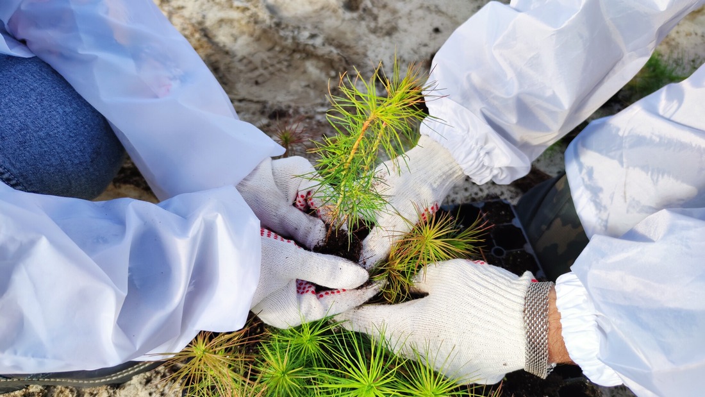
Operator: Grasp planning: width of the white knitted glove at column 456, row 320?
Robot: Around 0.089 m.
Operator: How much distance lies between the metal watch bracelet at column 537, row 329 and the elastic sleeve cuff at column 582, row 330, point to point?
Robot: Around 0.030 m.
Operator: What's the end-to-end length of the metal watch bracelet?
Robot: Around 0.066 m.
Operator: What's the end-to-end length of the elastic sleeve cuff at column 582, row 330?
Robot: Around 0.078 m.
